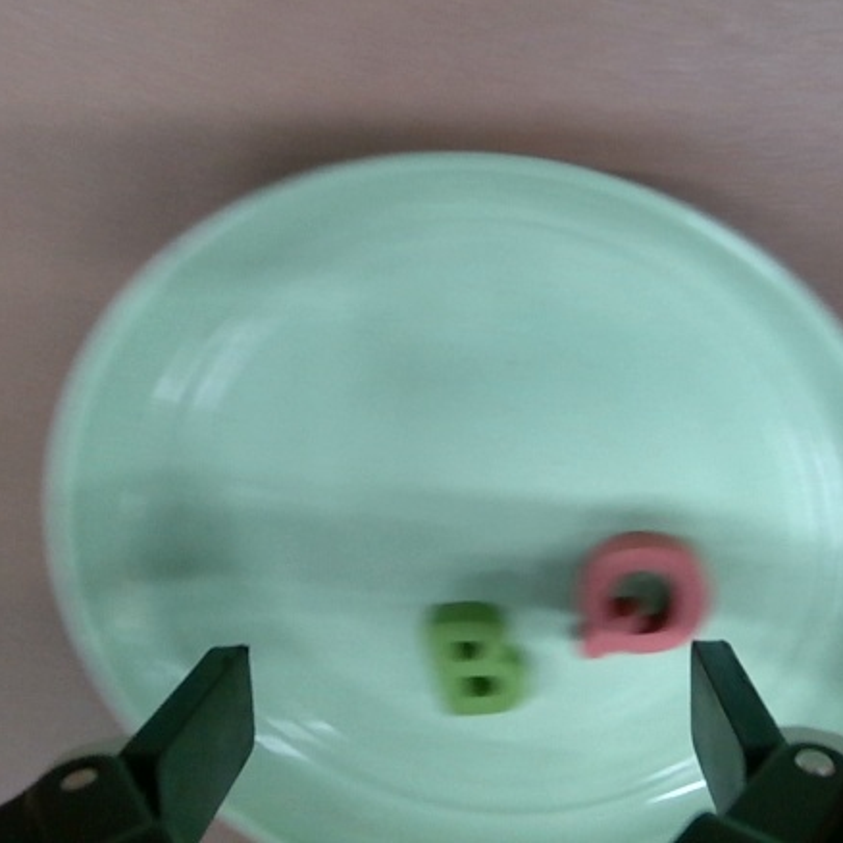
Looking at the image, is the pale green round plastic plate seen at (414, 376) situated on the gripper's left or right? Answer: Left.
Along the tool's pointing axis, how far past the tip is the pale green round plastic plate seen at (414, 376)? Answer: About 0.8 in.
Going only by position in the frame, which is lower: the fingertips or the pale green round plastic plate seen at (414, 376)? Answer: The fingertips.
